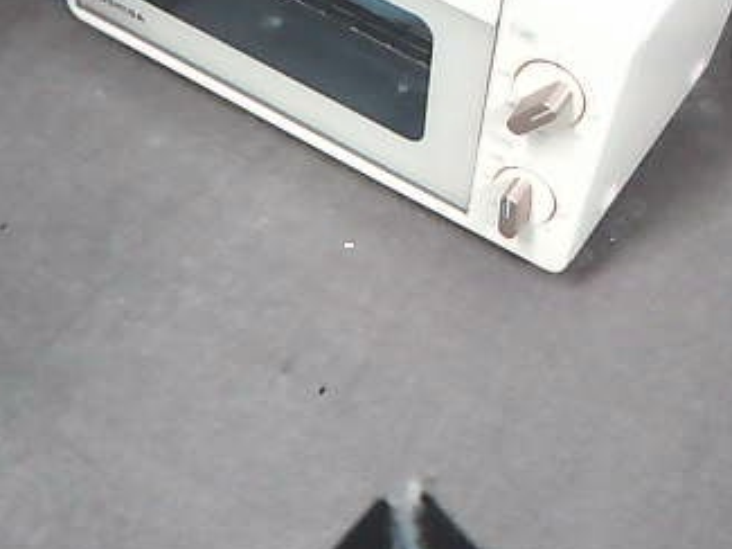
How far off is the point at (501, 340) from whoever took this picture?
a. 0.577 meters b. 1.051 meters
a

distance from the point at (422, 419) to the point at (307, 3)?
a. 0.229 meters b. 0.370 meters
a

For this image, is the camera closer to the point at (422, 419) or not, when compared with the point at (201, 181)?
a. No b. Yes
b

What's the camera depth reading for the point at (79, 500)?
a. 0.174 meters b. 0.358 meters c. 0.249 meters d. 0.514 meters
d

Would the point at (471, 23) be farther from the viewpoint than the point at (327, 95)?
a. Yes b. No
b

